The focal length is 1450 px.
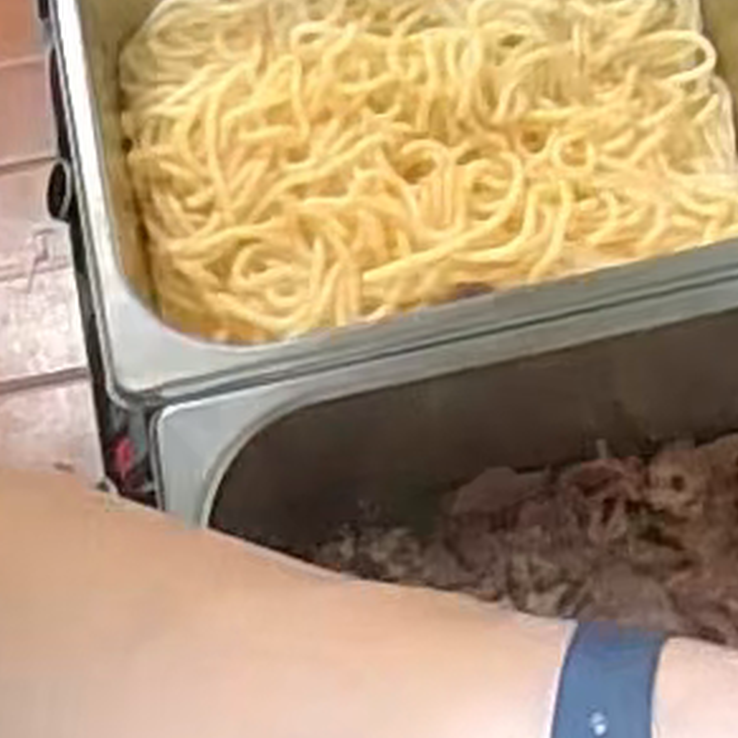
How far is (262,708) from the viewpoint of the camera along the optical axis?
34.4cm

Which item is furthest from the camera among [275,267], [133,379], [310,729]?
[275,267]

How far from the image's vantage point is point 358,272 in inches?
24.29

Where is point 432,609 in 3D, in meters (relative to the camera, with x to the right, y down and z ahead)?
(0.015, 0.055, 0.347)

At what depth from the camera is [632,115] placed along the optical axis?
0.665 metres

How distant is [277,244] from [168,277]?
4.9cm

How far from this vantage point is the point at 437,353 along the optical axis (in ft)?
1.789

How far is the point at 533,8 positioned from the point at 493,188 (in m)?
0.105

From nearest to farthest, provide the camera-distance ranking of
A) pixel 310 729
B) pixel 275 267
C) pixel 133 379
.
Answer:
pixel 310 729, pixel 133 379, pixel 275 267

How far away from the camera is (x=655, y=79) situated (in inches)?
26.68

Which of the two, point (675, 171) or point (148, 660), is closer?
point (148, 660)

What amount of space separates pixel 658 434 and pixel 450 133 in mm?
162

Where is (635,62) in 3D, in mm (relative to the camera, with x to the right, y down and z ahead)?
(129, -147, 681)

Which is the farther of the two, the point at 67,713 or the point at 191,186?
the point at 191,186

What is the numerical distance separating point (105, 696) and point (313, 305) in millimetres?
285

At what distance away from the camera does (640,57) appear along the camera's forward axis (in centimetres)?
68.2

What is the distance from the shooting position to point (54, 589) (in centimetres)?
36.2

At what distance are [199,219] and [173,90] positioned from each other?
70 millimetres

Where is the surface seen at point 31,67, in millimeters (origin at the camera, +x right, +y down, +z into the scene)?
(-439, -392, 1866)

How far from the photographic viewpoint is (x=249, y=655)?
348mm

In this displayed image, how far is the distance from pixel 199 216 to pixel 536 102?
6.46 inches

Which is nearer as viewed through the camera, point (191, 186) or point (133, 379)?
point (133, 379)

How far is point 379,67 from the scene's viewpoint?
0.654 m
